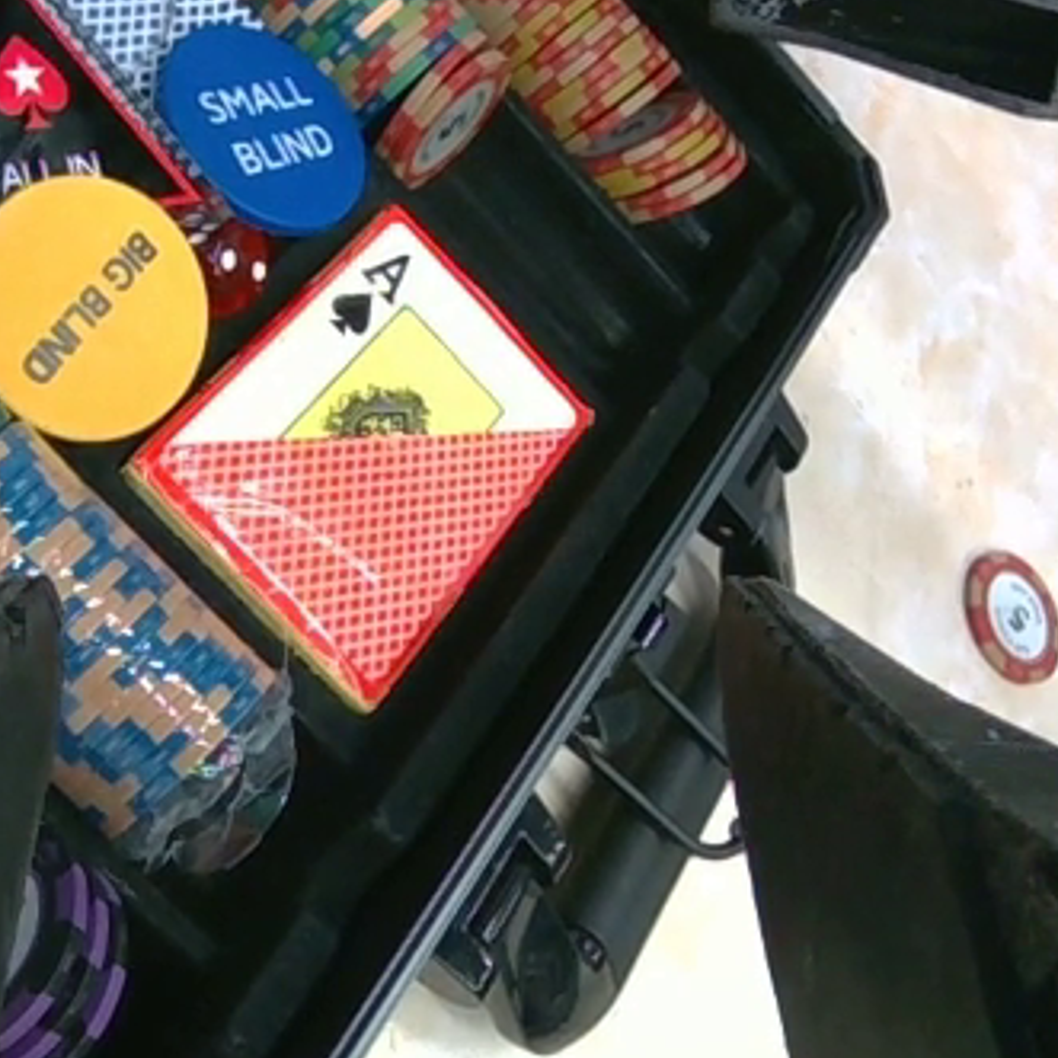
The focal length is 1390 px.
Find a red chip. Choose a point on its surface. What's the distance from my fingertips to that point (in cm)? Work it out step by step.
Where the fingertips would meet: pixel (387, 614), depth ~ 14.9 cm
Red chip: pixel (1008, 596), depth ~ 41.1 cm
Forward = object depth - fingertip depth = 41.1 - 14.9 = 26.2 cm
Right of the fingertips ~ 18.6 cm
Down from the fingertips ~ 2.9 cm
Distance = sqrt(forward**2 + right**2 + down**2) = sqrt(26.2**2 + 18.6**2 + 2.9**2) = 32.3 cm
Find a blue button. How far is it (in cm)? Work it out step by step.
Position in the image: (257, 113)
Edge pixels: (190, 36), (341, 217)
Size in pixels = sqrt((341 - 190)**2 + (217 - 36)**2) = 236 px
Actual size ~ 4.8 cm
Depth = focal length * actual size / size in pixels = 1390 * 4.8 / 236 = 28.3 cm
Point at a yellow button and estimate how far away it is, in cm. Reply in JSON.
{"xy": [78, 292], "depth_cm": 24.4}
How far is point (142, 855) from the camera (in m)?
0.220
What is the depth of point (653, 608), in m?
0.290
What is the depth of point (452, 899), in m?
0.229
